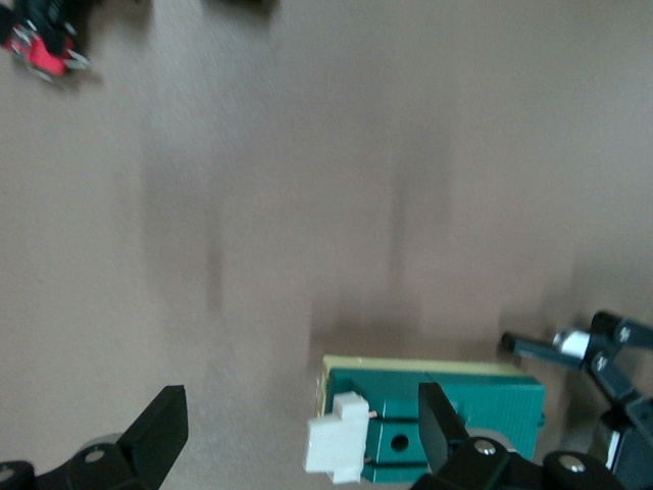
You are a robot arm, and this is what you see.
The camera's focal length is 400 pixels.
Query: Can you tell how far the toggle seen at (337, 447) is from the camera, in centimetres? A rough figure will do. Answer in a sentence.
Result: Looking through the camera, the toggle seen at (337, 447) is about 18 centimeters away.
Query: Please compare point (386, 102) and point (587, 397) and say which is nearer to the camera. Answer in a sentence.
Result: Between point (386, 102) and point (587, 397), the lens is nearest to point (386, 102).
Query: Work out which of point (196, 111) and point (536, 297) is closer to the camera. Answer in a sentence.
Result: Of point (196, 111) and point (536, 297), nearest the camera position is point (196, 111).
Query: In this picture, how far from the camera is point (553, 218), in centimetres? A rough figure will do. Answer in a sentence.
Result: From the viewpoint of this photo, point (553, 218) is 24 centimeters away.
Query: What is the depth value of point (356, 457), in centimetres? A rough figure will do. Answer in a sentence.
Result: Along the camera's viewing axis, point (356, 457) is 18 centimeters out.
Query: What is the depth value of point (375, 455), in centimetres? A rough figure will do. Answer in a sentence.
Result: Along the camera's viewing axis, point (375, 455) is 18 centimeters out.
Query: Taking depth into account, what's the distance between point (375, 455) and the toggle seen at (337, 447), in centimetres? A rough figure will do. Answer in a sentence.
Result: The segment joining point (375, 455) and the toggle seen at (337, 447) has a length of 2 centimeters.
